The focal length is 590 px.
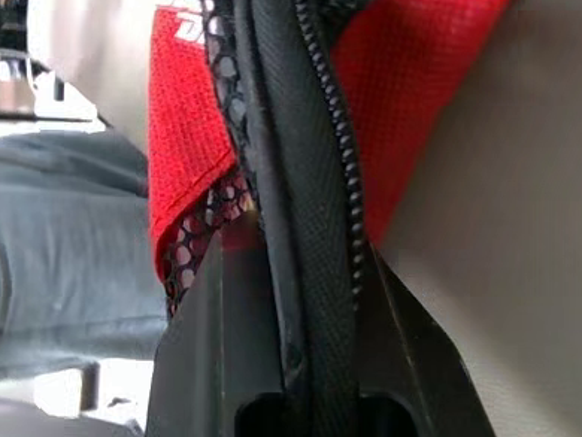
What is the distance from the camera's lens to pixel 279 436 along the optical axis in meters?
0.063

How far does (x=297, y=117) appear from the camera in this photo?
6.6 centimetres

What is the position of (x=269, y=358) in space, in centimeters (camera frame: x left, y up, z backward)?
(0.2, -1.5, -6.3)

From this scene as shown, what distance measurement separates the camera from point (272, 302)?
6.8cm

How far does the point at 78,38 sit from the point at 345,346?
1.528 ft

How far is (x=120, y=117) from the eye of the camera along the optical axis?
0.358 m

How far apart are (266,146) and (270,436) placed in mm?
31

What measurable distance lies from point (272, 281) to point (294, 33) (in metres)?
0.029

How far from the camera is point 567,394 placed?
4.73 inches

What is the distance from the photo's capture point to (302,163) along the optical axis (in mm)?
65

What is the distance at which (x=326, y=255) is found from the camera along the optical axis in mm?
65

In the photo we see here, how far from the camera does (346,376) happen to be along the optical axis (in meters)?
0.064

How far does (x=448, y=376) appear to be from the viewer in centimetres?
6.5

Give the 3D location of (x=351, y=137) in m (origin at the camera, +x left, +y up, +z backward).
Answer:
(-0.007, 0.009, -0.067)

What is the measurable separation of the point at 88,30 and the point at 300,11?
406mm

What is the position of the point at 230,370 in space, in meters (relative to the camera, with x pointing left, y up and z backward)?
(0.006, -0.015, -0.061)
